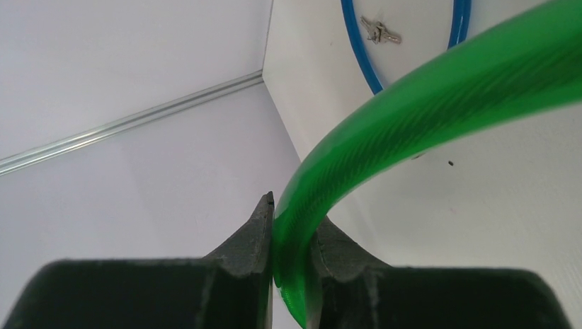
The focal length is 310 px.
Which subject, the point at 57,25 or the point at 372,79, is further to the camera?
the point at 57,25

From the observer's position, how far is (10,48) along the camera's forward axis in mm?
469

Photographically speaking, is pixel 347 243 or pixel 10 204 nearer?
pixel 347 243

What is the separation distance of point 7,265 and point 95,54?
0.60 m

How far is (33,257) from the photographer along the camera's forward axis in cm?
76.9

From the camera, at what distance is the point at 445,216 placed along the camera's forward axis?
0.35m

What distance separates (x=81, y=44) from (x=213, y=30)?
0.24 meters

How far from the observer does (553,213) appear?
226 millimetres

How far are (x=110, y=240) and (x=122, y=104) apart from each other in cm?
35.7

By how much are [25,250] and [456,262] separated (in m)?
0.96

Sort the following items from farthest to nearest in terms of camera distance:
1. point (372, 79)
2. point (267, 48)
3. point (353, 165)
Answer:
point (267, 48)
point (372, 79)
point (353, 165)

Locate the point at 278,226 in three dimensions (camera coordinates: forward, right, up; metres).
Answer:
(0.096, -0.004, -0.019)

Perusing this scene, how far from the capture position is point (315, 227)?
0.09 m

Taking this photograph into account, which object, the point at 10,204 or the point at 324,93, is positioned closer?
the point at 324,93

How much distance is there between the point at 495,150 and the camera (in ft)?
0.83

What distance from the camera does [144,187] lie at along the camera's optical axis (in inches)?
33.05

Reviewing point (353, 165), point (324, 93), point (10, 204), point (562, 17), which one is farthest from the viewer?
point (10, 204)

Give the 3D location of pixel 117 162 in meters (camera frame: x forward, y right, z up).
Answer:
(0.836, -0.476, 0.006)

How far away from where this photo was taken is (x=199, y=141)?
88.4 cm

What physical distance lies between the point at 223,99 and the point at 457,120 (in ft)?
2.97

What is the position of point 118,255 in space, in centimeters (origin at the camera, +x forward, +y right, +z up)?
(80.1, -45.3, -23.8)

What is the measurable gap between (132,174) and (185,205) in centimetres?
16.9

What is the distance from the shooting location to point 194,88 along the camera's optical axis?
827 mm
